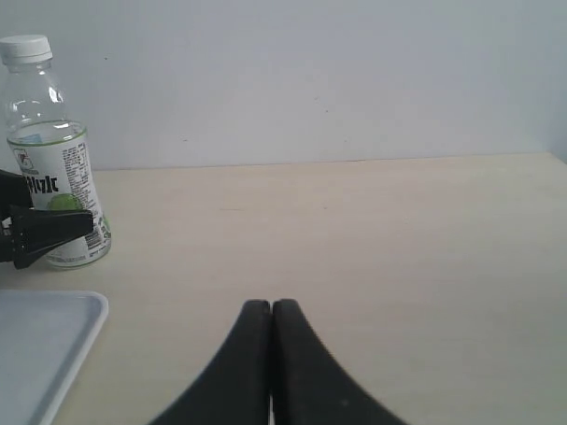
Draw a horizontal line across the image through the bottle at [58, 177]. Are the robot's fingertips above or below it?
Below
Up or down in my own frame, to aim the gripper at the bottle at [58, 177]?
Down
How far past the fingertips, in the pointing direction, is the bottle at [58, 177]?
About 11.9 inches
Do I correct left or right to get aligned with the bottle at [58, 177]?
Left
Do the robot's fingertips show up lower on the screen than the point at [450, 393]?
No
